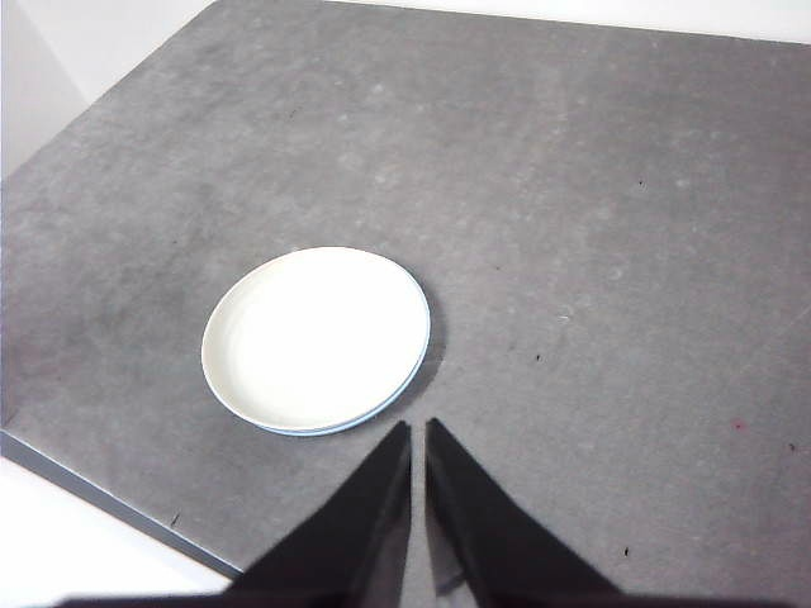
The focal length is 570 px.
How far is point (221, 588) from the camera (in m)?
0.432
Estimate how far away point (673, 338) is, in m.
0.491
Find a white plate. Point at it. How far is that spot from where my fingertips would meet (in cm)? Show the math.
Where the fingertips would meet: at (420, 439), depth ≈ 12.3 cm
White plate: at (317, 341), depth ≈ 53.4 cm
Ahead = object depth - fingertip depth = 53.4 - 12.3 = 41.1 cm
Right of the fingertips ≈ -9.3 cm
Down from the fingertips ≈ 0.7 cm
Total distance = √(ahead² + right² + down²) = √(41.1² + (-9.3)² + 0.7²) = 42.1 cm
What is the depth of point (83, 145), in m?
0.803
